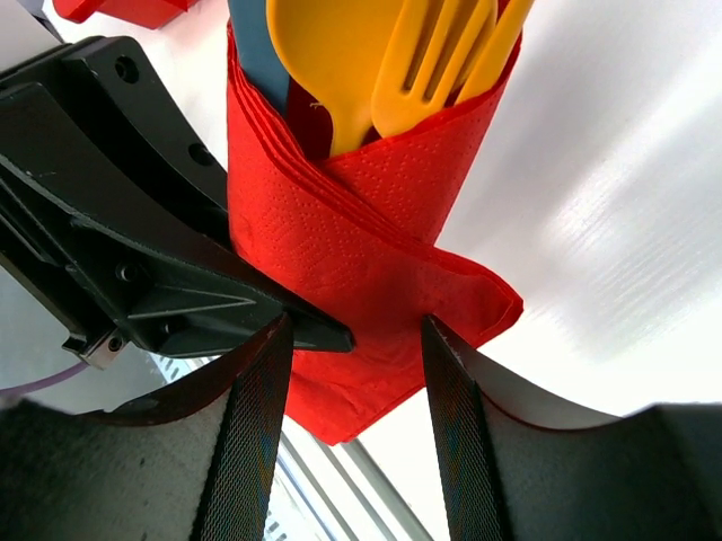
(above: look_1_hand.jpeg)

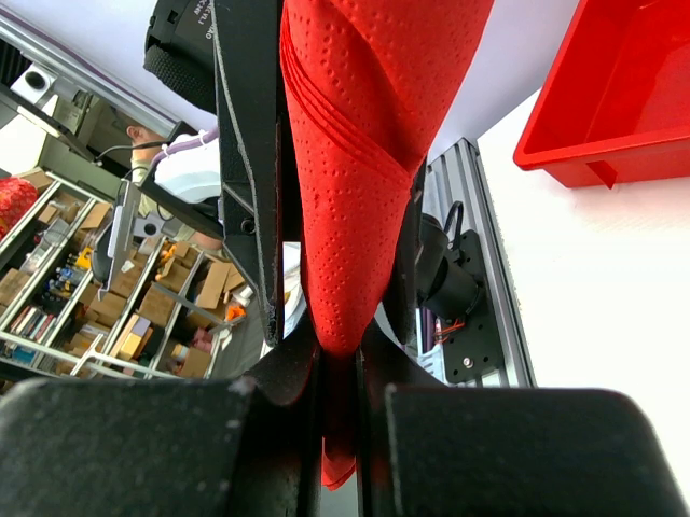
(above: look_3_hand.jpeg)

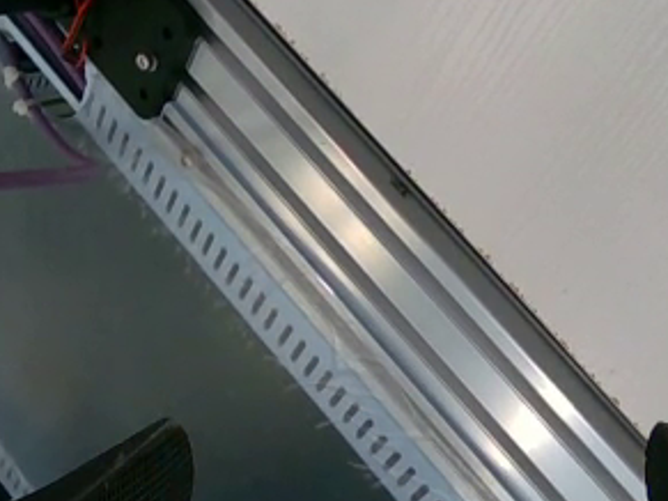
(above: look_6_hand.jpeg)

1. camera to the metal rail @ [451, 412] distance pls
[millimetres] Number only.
421
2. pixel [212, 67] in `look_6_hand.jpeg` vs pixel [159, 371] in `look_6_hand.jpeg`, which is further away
pixel [159, 371] in `look_6_hand.jpeg`
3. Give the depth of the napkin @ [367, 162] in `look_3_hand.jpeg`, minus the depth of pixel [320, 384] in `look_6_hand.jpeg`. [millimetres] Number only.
-404
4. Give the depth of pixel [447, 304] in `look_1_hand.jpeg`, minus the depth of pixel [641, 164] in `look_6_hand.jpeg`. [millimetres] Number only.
-183
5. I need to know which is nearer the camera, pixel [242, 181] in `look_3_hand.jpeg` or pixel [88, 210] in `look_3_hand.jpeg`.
pixel [242, 181] in `look_3_hand.jpeg`
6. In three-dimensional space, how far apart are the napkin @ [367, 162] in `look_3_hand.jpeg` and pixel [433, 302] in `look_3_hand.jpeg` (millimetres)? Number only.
414
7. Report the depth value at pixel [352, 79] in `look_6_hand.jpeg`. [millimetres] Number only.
404
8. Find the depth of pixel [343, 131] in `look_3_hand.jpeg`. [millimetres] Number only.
69
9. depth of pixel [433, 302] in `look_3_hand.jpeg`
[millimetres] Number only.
470
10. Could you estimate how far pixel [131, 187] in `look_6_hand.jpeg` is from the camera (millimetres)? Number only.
533
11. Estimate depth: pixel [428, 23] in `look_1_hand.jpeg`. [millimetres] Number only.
78
